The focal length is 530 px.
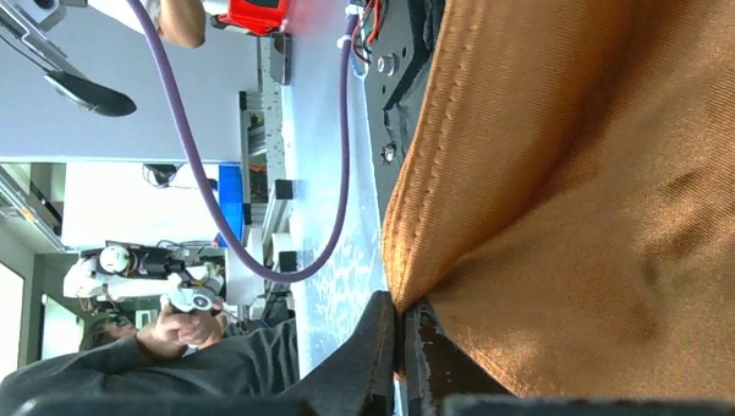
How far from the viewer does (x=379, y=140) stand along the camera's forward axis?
14.48 inches

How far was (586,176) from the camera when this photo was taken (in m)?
0.15

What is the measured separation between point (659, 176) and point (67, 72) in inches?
29.25

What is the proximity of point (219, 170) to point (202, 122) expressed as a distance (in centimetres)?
21.7

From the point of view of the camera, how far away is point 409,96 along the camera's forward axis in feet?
1.06

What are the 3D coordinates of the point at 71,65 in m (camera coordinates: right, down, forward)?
(-0.383, -0.185, 0.722)

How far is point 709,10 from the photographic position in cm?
12.3

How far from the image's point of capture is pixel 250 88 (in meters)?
2.34

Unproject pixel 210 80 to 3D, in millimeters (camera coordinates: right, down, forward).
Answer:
(-656, -537, 2309)

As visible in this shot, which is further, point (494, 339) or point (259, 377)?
point (259, 377)

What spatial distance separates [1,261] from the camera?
409.6 cm

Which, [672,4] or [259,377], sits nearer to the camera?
[672,4]

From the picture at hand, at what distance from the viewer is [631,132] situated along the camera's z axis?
140 millimetres

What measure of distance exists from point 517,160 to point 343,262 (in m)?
0.36

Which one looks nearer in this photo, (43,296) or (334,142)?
(334,142)

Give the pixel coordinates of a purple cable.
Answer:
(197, 169)

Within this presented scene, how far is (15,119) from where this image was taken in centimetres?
209.4

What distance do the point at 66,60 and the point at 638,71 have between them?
759 mm
